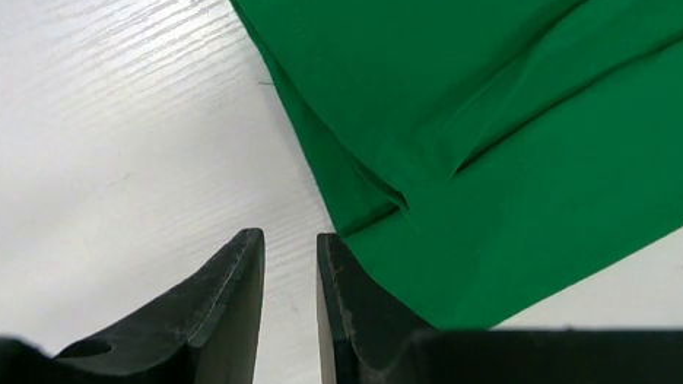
How far must the fingertips go to be at the green cloth at (512, 21)? No need to be exact.
=> 0.15 m
